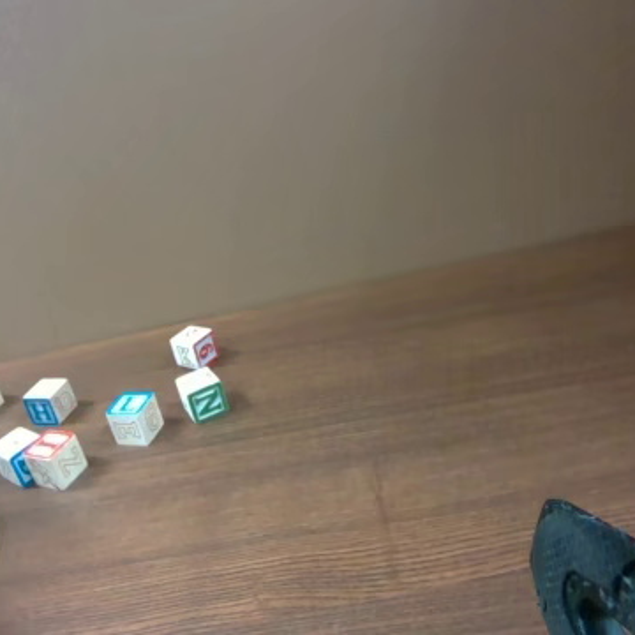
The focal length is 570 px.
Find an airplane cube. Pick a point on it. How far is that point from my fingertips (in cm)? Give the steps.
Where the fingertips would meet: pixel (256, 526), depth: about 9.5 cm
Airplane cube: pixel (134, 420), depth: about 43.5 cm
Ahead = object depth - fingertip depth = 43.5 - 9.5 = 34.0 cm
Right of the fingertips: about -9.3 cm
Down from the fingertips: about 4.5 cm
Straight-line distance = sqrt(ahead^2 + right^2 + down^2) = sqrt(34.0^2 + (-9.3)^2 + 4.5^2) = 35.5 cm
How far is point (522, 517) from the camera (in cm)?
30.9
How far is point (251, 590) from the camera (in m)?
0.305
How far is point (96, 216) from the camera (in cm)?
60.1
